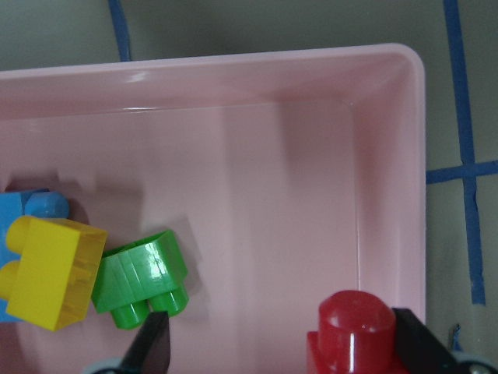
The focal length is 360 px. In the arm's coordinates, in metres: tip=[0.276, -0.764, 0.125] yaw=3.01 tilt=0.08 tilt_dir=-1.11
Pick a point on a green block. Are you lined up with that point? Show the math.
Green block: at (141, 276)
Spot straight below the gripper: (274, 256)
Gap right in the picture ≈ -0.093 m
Gap up in the picture ≈ -0.004 m
Picture right, in the arm's axes = (cos(yaw), sin(yaw)) = (cos(3.01), sin(3.01)) = (-0.991, 0.131)
Picture up, in the arm's axes = (-sin(yaw), cos(yaw)) = (-0.131, -0.991)
Move = gap right · picture right + gap up · picture up = -0.093 · (-0.991, 0.131) + (-0.004) · (-0.131, -0.991) = (0.093, -0.008) m
Goal = tip + move = (0.276, -0.764) + (0.093, -0.008) = (0.369, -0.772) m
Length of the move = √(0.093² + (-0.008)²) = 0.093 m
Lined up (within 0.02 m)? 0.093 ≥ 0.02, so no
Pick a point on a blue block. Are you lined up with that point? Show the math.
Blue block: at (40, 202)
Spot straight below the gripper: (274, 256)
Gap right in the picture ≈ -0.165 m
Gap up in the picture ≈ 0.047 m
Picture right, in the arm's axes = (cos(yaw), sin(yaw)) = (cos(3.01), sin(3.01)) = (-0.991, 0.131)
Picture up, in the arm's axes = (-sin(yaw), cos(yaw)) = (-0.131, -0.991)
Move = gap right · picture right + gap up · picture up = -0.165 · (-0.991, 0.131) + 0.047 · (-0.131, -0.991) = (0.157, -0.068) m
Goal = tip + move = (0.276, -0.764) + (0.157, -0.068) = (0.433, -0.832) m
Length of the move = √(0.157² + (-0.068)²) = 0.171 m
Lined up (within 0.02 m)? 0.171 ≥ 0.02, so no
